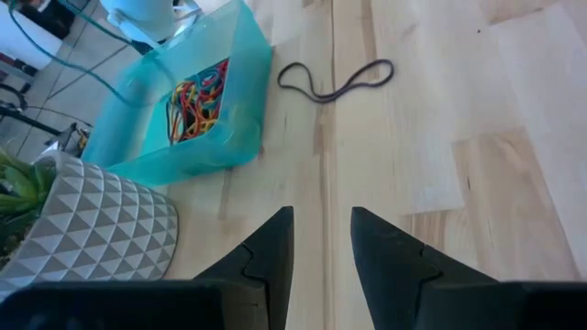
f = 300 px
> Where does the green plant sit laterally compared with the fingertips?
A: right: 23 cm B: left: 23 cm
B
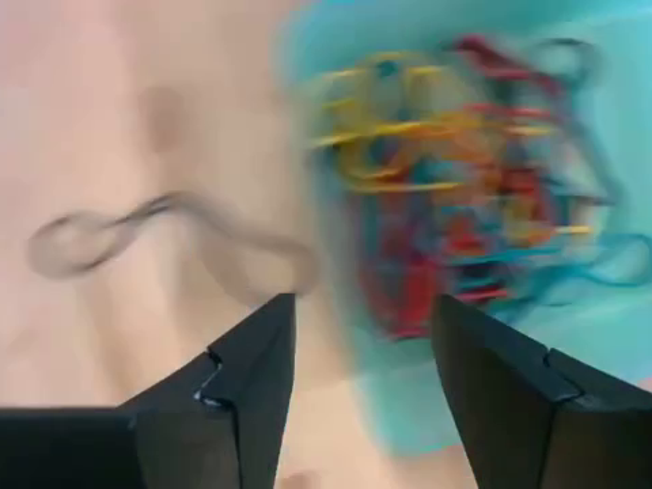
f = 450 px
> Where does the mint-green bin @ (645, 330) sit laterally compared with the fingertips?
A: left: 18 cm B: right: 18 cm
B
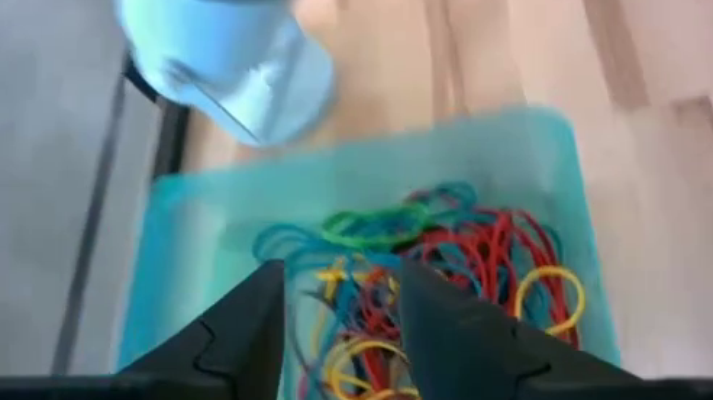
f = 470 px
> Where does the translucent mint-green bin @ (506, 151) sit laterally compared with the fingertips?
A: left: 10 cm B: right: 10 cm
B
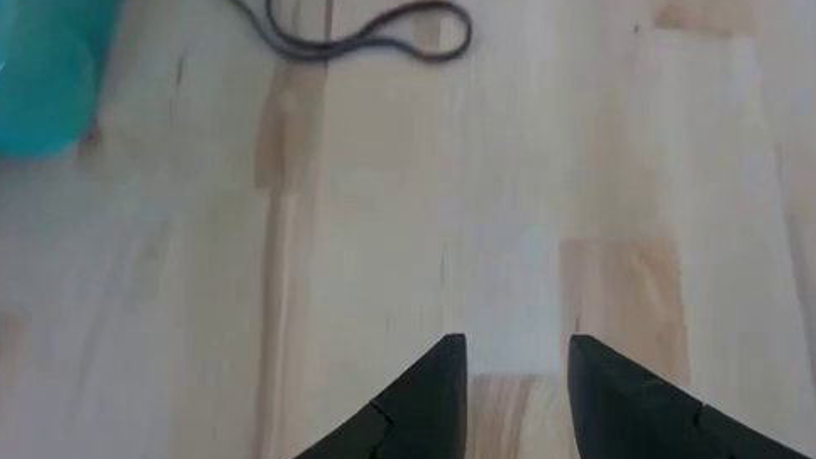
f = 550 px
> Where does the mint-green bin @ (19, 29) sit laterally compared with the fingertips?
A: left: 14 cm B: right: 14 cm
A
